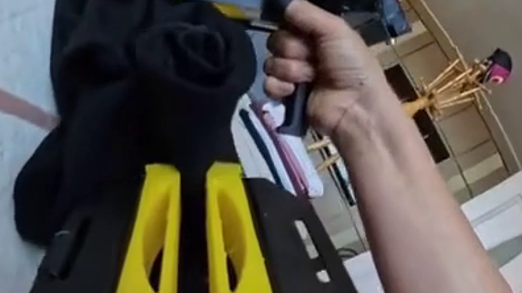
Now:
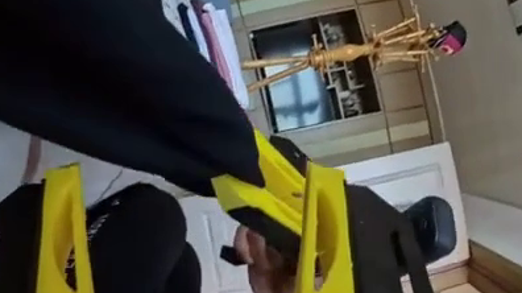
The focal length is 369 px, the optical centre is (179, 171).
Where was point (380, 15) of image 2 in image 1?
[425, 64]
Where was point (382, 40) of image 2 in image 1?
[434, 90]
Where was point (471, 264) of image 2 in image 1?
out of view
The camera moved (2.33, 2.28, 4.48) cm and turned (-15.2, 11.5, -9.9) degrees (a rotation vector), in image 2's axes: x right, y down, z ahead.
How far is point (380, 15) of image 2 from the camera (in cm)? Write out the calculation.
In image 1: (425, 64)
Lens distortion: too large to triangulate
Depth ≈ 350.8 cm
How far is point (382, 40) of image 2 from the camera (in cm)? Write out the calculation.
In image 1: (434, 90)
Lens distortion: too large to triangulate
Depth ≈ 175.1 cm
